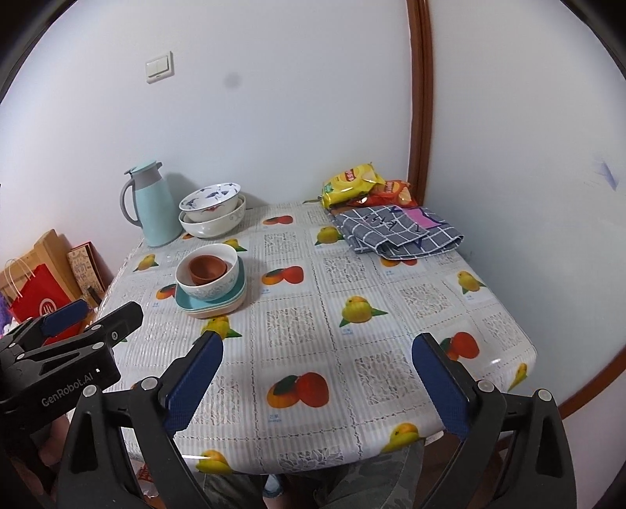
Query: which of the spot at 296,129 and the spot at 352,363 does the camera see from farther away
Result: the spot at 296,129
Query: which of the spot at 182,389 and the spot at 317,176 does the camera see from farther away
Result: the spot at 317,176
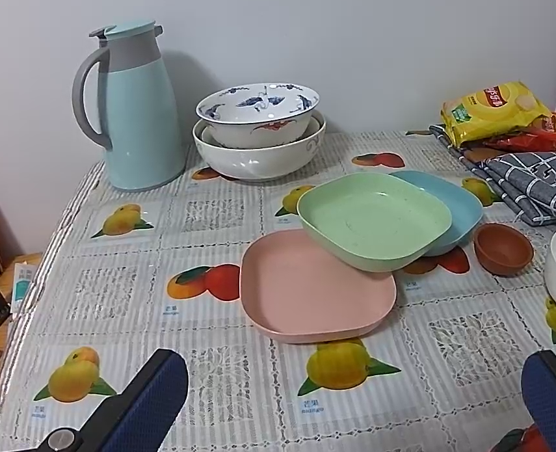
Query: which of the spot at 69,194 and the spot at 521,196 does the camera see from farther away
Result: the spot at 69,194
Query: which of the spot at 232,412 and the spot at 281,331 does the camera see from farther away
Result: the spot at 281,331
